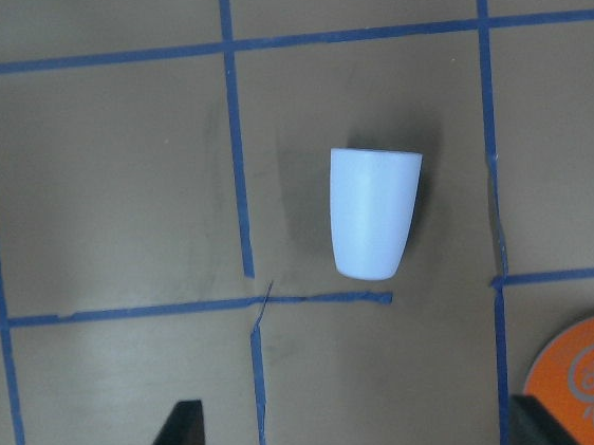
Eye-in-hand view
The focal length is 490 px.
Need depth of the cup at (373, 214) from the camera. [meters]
roughly 0.397 meters
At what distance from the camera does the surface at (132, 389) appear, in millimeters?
roughly 484 millimeters
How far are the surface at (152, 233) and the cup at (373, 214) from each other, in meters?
roughly 0.215 meters
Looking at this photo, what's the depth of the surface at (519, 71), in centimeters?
roughly 45.2 centimeters
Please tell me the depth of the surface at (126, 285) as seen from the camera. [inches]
roughly 18.8 inches
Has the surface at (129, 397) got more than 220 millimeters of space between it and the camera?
yes
